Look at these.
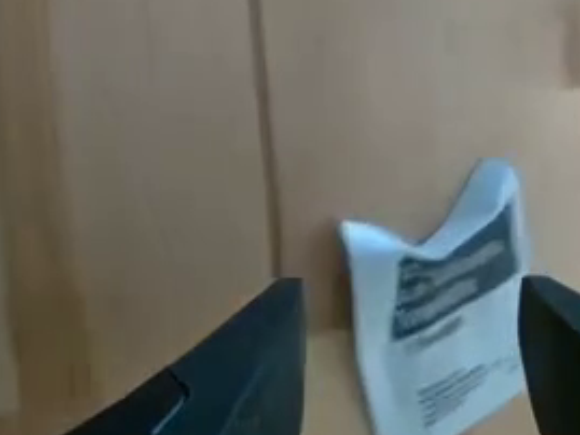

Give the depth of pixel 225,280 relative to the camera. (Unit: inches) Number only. 4.9
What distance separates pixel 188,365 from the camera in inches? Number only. 3.0
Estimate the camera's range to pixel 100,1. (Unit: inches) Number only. 4.4
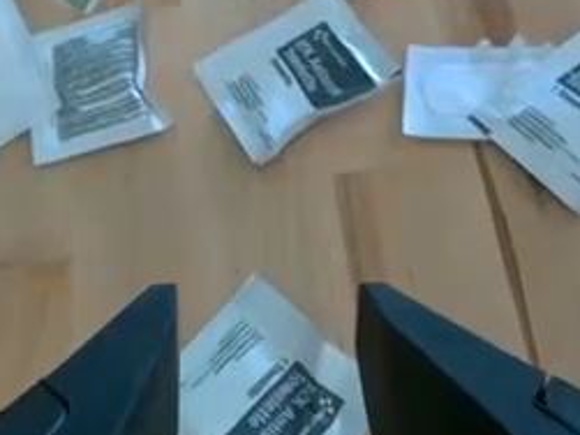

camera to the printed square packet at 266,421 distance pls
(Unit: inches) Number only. 8.4
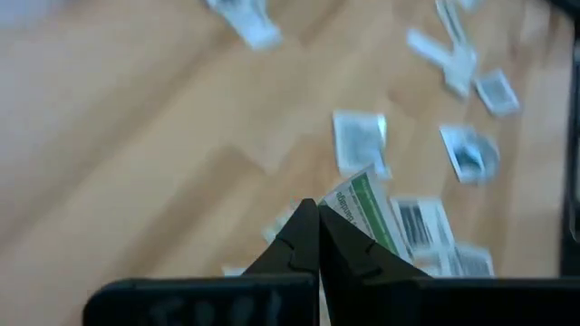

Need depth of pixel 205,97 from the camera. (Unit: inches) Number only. 8.8
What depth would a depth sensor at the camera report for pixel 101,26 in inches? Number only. 8.6
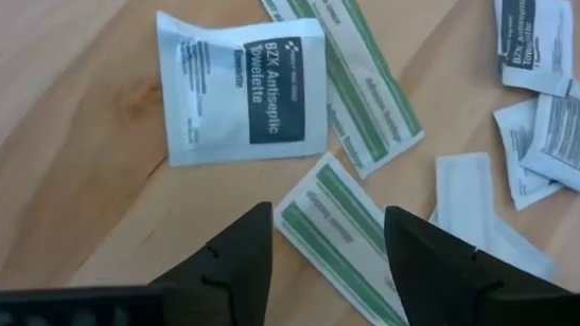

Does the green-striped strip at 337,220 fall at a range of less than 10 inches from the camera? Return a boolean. true
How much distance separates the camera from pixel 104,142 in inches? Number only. 4.3
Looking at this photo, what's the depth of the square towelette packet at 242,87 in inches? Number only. 4.6
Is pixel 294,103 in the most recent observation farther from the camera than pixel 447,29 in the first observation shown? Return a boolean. false
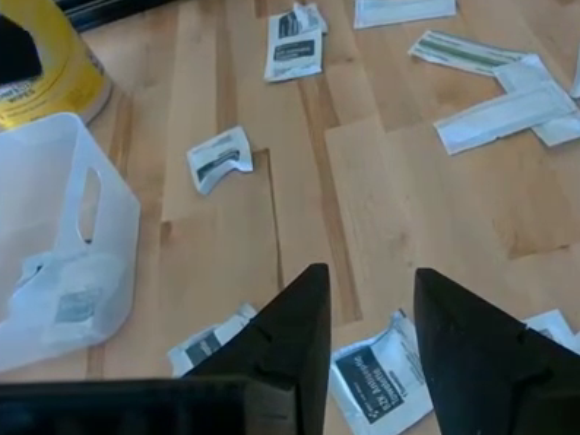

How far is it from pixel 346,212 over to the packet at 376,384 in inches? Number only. 4.4
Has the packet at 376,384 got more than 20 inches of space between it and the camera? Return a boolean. false
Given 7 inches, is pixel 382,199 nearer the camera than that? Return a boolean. false
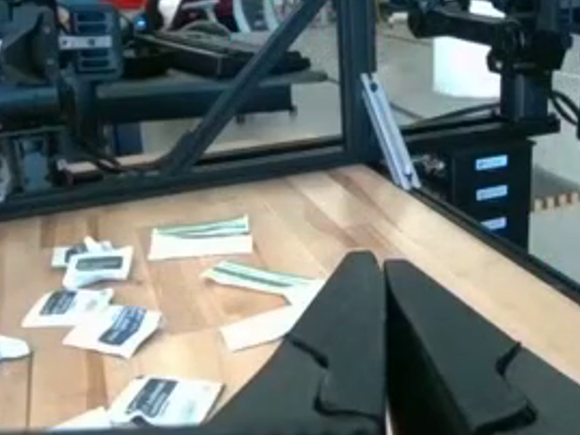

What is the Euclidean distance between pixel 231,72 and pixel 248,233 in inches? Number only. 19.8
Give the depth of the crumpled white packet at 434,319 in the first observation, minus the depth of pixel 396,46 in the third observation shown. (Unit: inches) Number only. -7.0
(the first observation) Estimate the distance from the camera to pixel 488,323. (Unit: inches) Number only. 5.9
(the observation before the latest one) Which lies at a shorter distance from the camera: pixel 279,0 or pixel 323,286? pixel 323,286
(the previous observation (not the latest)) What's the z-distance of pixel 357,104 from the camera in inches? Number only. 14.4
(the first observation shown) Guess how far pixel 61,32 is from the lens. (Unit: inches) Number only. 4.3
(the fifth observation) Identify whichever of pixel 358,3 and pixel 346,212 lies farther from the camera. pixel 358,3
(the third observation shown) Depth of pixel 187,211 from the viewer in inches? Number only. 7.5
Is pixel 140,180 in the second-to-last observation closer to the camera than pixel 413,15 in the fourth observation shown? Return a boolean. false
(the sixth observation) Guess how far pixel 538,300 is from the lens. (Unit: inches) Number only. 18.6
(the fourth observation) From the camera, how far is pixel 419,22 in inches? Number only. 5.5
